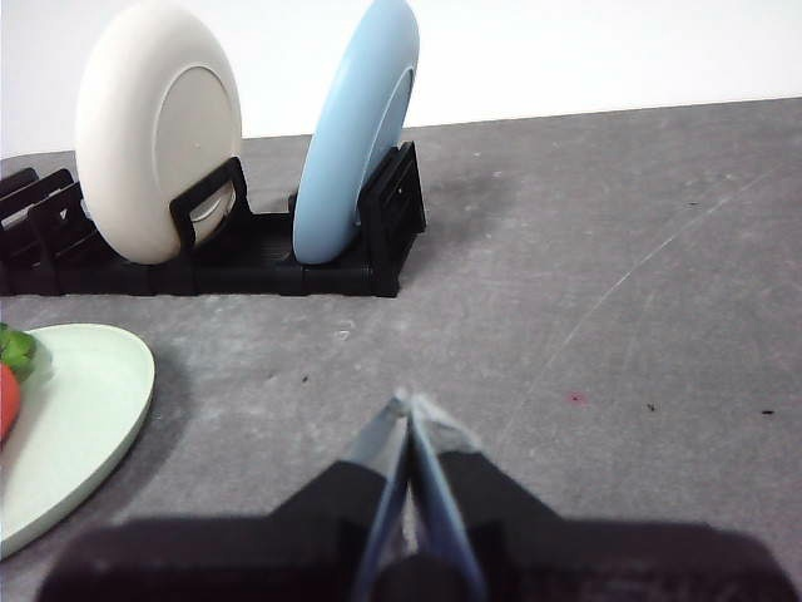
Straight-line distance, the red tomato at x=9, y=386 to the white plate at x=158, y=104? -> 20.3 cm
